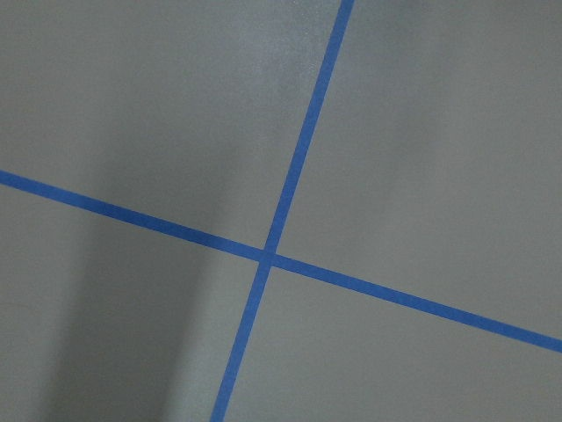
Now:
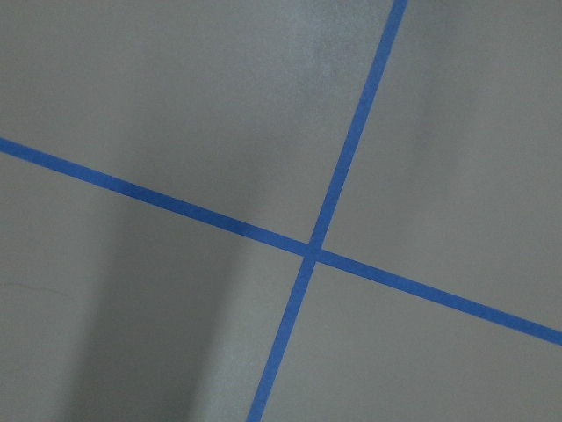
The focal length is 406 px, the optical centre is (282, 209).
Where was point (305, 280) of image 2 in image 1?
[261, 283]
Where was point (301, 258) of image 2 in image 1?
[257, 263]
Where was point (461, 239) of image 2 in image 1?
[405, 240]
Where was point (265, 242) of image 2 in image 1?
[223, 250]
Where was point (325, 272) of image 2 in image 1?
[279, 275]
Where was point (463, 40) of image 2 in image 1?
[400, 56]
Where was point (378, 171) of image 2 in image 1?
[326, 180]
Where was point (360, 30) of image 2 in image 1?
[305, 49]
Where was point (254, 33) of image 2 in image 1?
[205, 54]
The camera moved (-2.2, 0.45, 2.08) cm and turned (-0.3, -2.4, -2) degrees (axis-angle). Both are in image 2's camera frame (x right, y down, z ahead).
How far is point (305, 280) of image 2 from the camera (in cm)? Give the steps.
In image 1: (261, 283)
Lens distortion: small
Without the rotation = (261, 283) rotated by (0.3, 2.4, 2) degrees = (276, 280)
Parallax in x = 276 − 305 = -29 px
Pixels from centre = 276 − 282 = -6 px
Depth = (focal length × move right − pixels from centre × move ahead) / parallax = (406 × (-2.2) − (-6) × 2.08) / (-29) = (-893.2 − (-12.48)) / (-29) = -880.72 / (-29) = 30.4 cm
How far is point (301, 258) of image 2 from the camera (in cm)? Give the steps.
In image 1: (257, 263)
Lens distortion: small
Without the rotation = (257, 263) rotated by (0.3, 2.4, 2) degrees = (272, 260)
Parallax in x = 272 − 301 = -29 px
Pixels from centre = 272 − 282 = -10 px
Depth = (focal length × move right − pixels from centre × move ahead) / parallax = (406 × (-2.2) − (-10) × 2.08) / (-29) = (-893.2 − (-20.8)) / (-29) = -872.4 / (-29) = 30.1 cm
